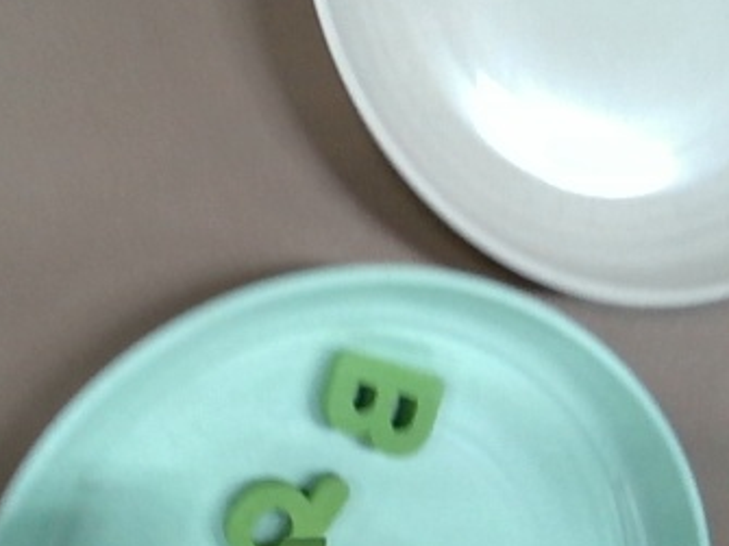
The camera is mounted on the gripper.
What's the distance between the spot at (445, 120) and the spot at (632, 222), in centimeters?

6.2 cm

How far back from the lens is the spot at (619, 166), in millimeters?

251 mm

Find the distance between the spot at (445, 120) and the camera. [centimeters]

24.0 cm

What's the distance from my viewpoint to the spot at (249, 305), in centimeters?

20.4 cm

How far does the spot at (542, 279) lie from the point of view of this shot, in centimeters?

22.6 cm

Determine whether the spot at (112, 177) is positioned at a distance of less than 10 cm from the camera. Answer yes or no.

No

